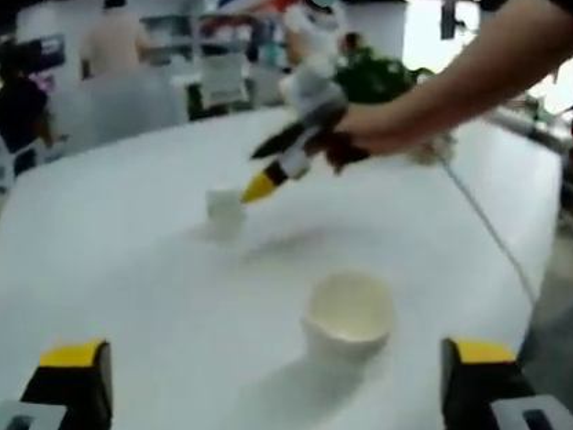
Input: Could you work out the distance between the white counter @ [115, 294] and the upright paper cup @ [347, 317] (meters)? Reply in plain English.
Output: The distance is about 0.313 m.
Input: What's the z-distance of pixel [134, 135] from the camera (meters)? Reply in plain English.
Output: Roughly 0.974 m.
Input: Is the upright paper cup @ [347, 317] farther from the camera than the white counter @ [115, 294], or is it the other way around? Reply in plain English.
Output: The white counter is the farther one.
